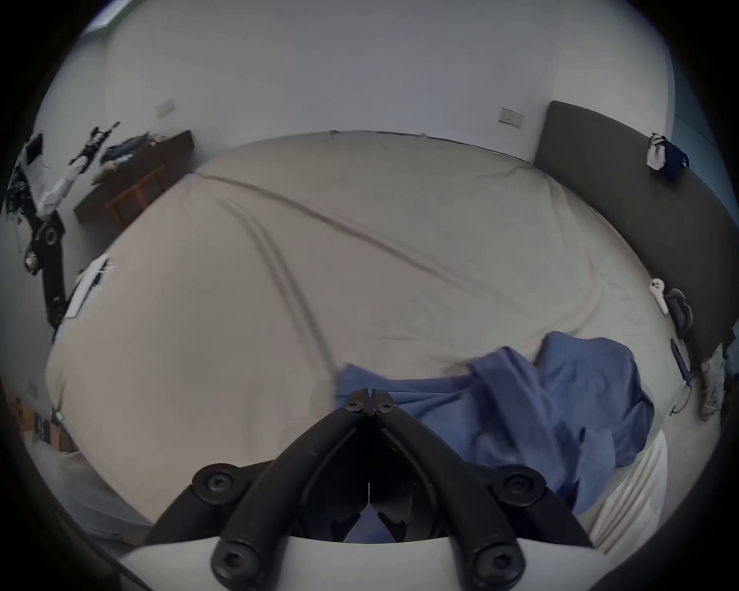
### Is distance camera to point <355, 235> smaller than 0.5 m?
Yes

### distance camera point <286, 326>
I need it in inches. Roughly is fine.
8 in

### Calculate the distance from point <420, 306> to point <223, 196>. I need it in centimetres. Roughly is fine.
48 cm

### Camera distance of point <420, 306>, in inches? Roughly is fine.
8 in

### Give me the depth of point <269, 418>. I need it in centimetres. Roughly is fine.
14 cm

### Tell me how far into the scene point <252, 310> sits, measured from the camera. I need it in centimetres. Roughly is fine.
20 cm

